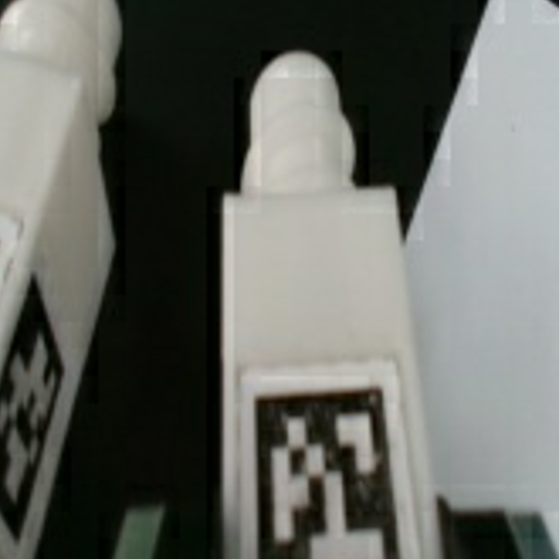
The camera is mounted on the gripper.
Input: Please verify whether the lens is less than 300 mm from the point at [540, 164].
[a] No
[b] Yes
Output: b
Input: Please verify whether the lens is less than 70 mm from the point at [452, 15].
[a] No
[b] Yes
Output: a
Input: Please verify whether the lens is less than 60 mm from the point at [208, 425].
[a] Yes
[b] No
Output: b
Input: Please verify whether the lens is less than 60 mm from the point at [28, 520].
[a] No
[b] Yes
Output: a
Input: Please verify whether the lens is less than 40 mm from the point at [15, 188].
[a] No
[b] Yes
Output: a
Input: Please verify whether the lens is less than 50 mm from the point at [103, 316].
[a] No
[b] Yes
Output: a
